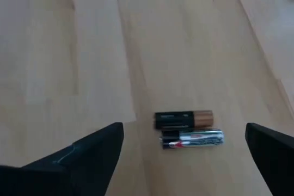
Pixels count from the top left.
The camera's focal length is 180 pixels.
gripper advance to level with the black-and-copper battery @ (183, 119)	32 millimeters
